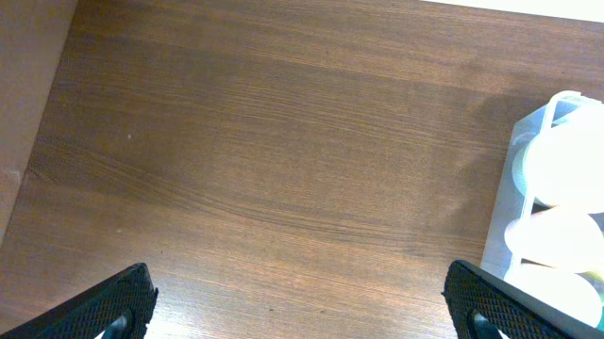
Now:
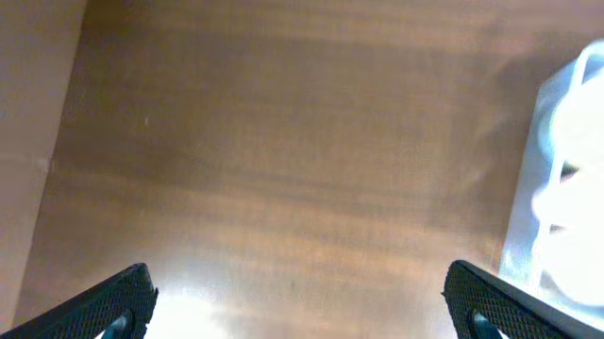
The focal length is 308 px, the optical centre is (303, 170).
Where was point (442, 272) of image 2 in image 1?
[418, 301]
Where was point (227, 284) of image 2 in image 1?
[204, 307]
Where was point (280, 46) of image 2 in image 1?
[270, 70]
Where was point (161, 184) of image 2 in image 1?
[141, 201]
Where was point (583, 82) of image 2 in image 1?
[553, 125]
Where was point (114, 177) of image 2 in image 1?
[92, 192]
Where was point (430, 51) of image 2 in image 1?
[414, 84]
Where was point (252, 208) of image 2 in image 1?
[233, 230]
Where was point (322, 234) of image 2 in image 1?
[302, 258]
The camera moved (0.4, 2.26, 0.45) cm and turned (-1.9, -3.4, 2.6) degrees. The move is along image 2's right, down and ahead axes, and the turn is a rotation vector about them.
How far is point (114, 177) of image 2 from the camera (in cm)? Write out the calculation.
Same point in image 1: (92, 192)
Lens distortion: small
Without the rotation = (92, 192) rotated by (1.9, 3.4, -2.6) degrees = (119, 190)
Parallax in y = 190 - 177 = 13 px
Pixels from centre = 190 - 170 = 20 px
Depth = (focal length * move down - pixels from centre * move ahead) / parallax = (308 * 2.26 - 20 * 0.45) / 13 = (696.08 - 9) / 13 = 687.08 / 13 = 52.9 cm
